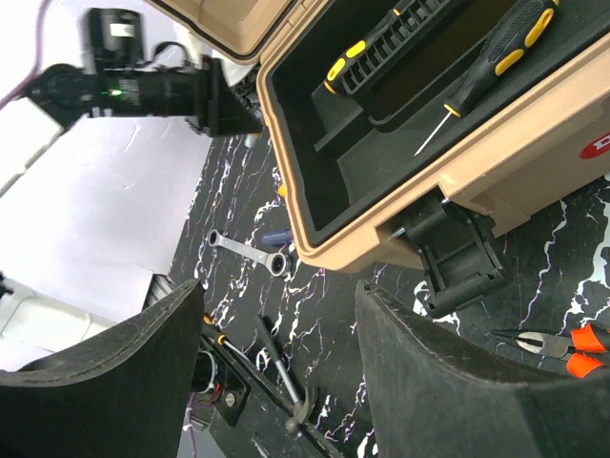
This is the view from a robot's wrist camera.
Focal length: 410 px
fingertips—the screwdriver at x=522, y=24 distance in mm?
230
How far forward, along the gripper's axis, is the black inner tray at x=349, y=174 from the tips of the jaws in mm?
191
Can you see if the black inner tray at x=349, y=174 is left of the fingertips? Write 1 for yes and 0 for no.
0
